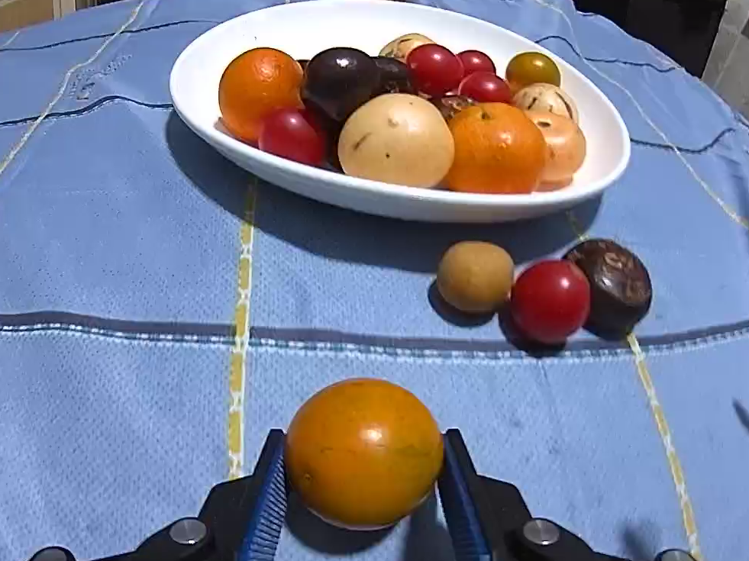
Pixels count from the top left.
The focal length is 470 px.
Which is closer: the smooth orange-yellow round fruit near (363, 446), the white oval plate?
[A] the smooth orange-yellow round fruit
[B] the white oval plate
[A] the smooth orange-yellow round fruit

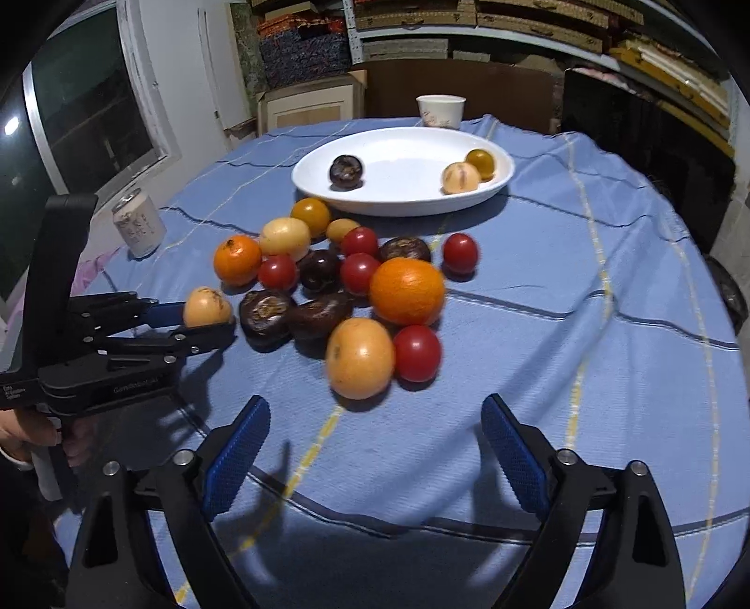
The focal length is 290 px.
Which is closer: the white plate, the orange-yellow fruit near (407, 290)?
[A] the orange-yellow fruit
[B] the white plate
[A] the orange-yellow fruit

